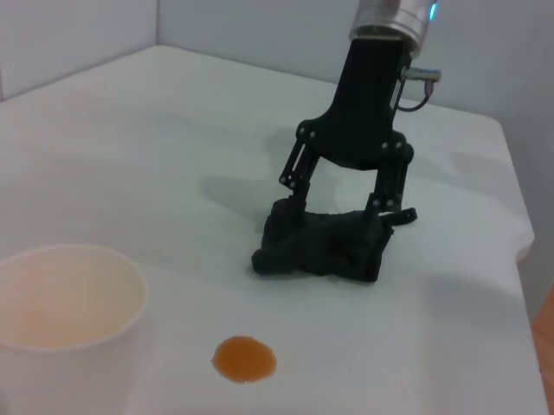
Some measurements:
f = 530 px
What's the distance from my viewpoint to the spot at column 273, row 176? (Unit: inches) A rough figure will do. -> Around 22 in.
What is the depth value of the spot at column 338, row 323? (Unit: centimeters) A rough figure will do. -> The spot at column 338, row 323 sits about 36 cm away.
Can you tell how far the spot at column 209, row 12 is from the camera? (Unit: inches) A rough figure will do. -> 35 in from the camera.
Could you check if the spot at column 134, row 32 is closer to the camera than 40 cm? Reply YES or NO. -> NO
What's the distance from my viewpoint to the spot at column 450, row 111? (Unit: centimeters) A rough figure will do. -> Close to 85 cm.
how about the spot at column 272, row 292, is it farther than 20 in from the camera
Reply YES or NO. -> NO
